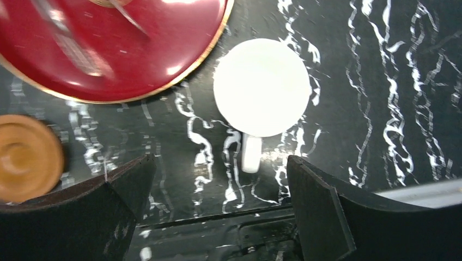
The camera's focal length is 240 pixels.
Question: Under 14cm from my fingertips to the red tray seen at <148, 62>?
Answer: No.

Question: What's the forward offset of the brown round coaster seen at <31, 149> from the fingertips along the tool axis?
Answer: 9.0cm.

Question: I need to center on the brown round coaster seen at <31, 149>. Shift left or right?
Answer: Left.

